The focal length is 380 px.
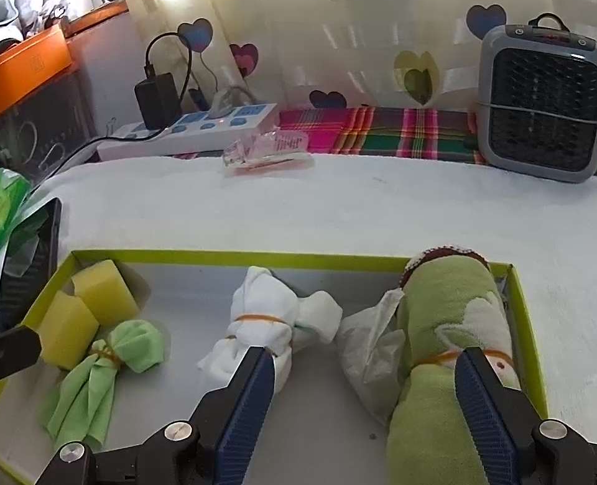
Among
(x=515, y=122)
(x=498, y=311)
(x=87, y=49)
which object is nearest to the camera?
(x=498, y=311)

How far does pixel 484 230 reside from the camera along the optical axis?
237 millimetres

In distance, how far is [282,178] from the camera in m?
0.326

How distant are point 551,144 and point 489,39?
0.102 metres

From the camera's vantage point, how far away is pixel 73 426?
15.2 cm

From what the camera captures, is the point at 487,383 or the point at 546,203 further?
the point at 546,203

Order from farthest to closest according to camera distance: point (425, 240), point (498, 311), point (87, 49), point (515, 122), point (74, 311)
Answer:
point (87, 49) → point (515, 122) → point (425, 240) → point (74, 311) → point (498, 311)

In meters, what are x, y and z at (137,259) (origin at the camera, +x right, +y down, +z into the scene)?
(-0.101, 0.010, 0.223)

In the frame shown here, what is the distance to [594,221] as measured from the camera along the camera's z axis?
222 mm

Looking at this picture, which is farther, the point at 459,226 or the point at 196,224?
the point at 196,224

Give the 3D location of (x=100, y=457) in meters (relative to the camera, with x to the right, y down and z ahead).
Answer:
(-0.046, 0.046, 0.067)

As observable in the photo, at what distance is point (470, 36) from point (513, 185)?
189mm

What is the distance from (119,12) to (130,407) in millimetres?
574

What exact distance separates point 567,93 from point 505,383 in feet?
0.817

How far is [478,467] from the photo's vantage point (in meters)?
0.090

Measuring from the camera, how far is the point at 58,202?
0.352 metres

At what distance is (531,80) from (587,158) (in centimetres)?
8.1

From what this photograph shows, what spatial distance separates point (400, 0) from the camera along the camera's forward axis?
351 millimetres

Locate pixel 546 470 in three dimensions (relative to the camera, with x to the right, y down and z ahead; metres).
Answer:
(0.048, 0.046, 0.054)

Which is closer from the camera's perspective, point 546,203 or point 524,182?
point 546,203

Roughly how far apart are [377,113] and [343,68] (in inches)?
2.72

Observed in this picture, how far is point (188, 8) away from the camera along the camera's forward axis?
396mm

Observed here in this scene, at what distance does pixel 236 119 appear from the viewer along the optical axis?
16.59 inches
